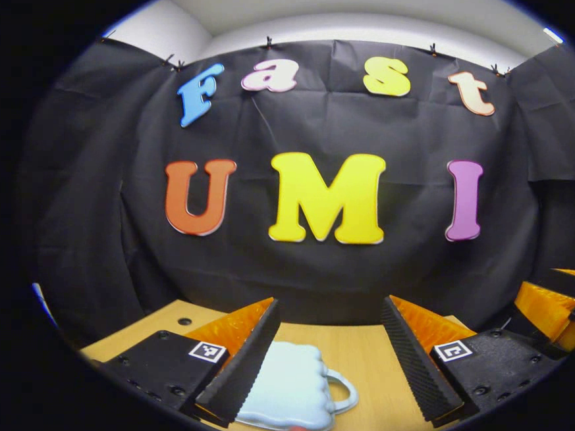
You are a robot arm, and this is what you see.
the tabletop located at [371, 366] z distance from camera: 14.1 inches.
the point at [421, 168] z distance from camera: 19.7 inches.
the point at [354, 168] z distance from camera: 21.6 inches.
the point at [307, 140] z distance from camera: 22.8 inches.
